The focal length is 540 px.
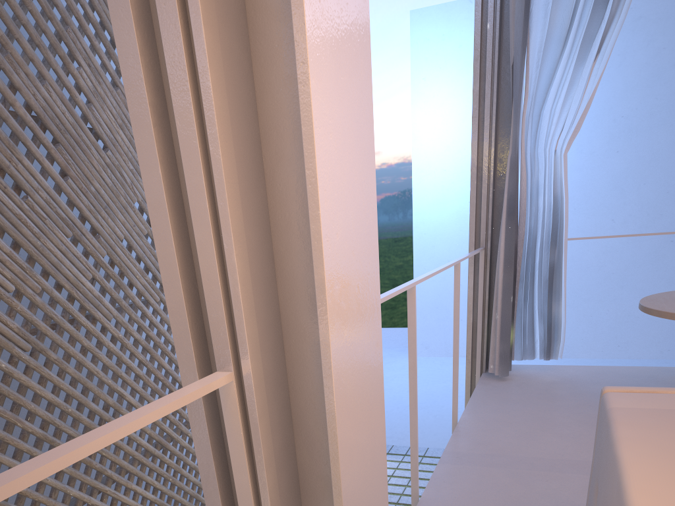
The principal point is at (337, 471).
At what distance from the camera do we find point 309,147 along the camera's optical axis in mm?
396

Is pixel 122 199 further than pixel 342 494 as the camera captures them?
Yes

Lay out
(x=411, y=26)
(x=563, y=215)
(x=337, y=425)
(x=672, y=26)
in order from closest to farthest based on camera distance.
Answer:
(x=337, y=425) < (x=563, y=215) < (x=672, y=26) < (x=411, y=26)

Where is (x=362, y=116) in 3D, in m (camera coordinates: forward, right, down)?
(0.48, 0.02, -0.31)

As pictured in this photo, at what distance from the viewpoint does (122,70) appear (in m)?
0.42

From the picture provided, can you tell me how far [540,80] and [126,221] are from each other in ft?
6.16

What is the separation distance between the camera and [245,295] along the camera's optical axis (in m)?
0.47

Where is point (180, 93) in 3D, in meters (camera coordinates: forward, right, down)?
(0.41, -0.12, -0.29)

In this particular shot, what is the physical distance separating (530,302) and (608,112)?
21.0ft

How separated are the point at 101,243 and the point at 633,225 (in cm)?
700

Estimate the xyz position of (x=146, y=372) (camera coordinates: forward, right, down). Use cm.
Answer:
(294, -103, -53)

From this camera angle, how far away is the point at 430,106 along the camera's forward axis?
7.24 meters

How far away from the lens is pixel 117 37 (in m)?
0.41

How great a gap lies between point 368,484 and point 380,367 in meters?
0.13

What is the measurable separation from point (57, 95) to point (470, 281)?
1812 millimetres

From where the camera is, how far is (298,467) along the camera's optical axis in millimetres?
602

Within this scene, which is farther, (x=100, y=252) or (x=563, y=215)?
(x=100, y=252)

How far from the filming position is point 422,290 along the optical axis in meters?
8.25

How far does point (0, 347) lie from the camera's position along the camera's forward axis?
79.9 inches

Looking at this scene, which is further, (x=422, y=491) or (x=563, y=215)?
(x=422, y=491)

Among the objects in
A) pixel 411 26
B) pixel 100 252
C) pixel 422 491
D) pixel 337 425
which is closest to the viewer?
pixel 337 425

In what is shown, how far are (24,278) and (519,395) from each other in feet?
6.22

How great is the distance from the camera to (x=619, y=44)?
633cm
